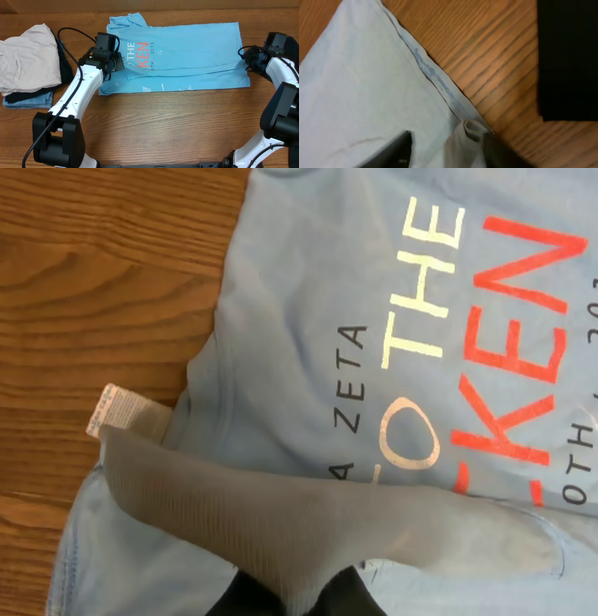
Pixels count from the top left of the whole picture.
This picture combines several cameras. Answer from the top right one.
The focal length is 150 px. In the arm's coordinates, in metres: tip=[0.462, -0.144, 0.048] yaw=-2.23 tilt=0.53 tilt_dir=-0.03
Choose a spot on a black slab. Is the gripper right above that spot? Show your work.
Black slab: at (567, 61)
Going straight down, the gripper lands at: (465, 119)
Gap right in the image ≈ 0.082 m
Gap up in the image ≈ 0.053 m
Image right, in the arm's axes = (cos(yaw), sin(yaw)) = (cos(-2.23), sin(-2.23)) = (-0.612, -0.790)
Image up, in the arm's axes = (-sin(yaw), cos(yaw)) = (0.790, -0.612)
Move = gap right × image right + gap up × image up = 0.082 × (-0.612, -0.790) + 0.053 × (0.790, -0.612) = (-0.008, -0.097) m
Goal = tip + move = (0.462, -0.144) + (-0.008, -0.097) = (0.454, -0.241) m
Length of the move = √((-0.008)² + (-0.097)²) = 0.097 m
Lined up (within 0.02 m)? 0.097 ≥ 0.02, so no
